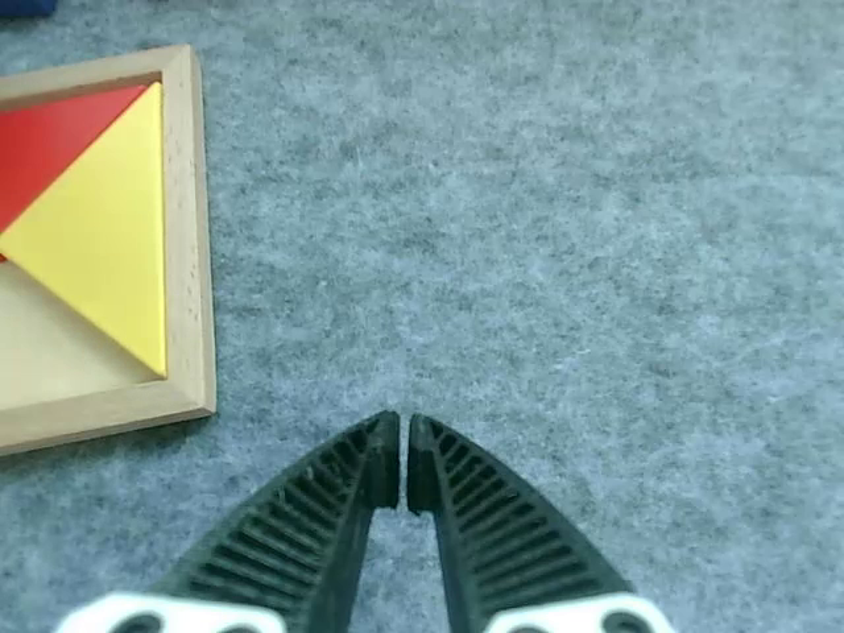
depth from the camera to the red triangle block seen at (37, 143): 181 mm
